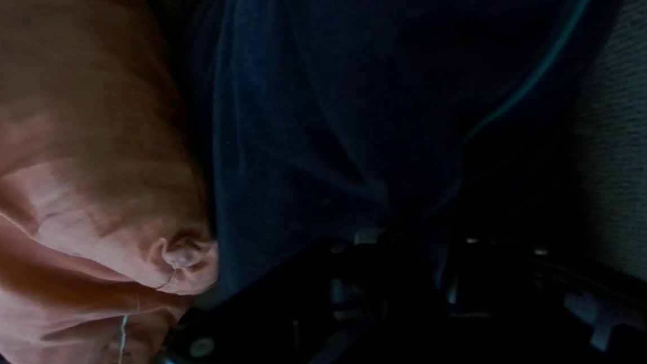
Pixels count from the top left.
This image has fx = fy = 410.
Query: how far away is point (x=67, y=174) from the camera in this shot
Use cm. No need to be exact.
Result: 25 centimeters or so.
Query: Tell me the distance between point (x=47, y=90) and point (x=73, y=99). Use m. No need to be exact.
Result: 0.02 meters or so.
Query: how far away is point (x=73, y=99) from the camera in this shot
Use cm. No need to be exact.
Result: Roughly 27 centimeters from the viewpoint.
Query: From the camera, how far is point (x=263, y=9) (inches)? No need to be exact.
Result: Point (x=263, y=9) sits about 7 inches away.
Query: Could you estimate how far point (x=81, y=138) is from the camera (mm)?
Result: It's roughly 258 millimeters from the lens.
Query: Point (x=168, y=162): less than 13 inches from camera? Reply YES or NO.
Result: YES
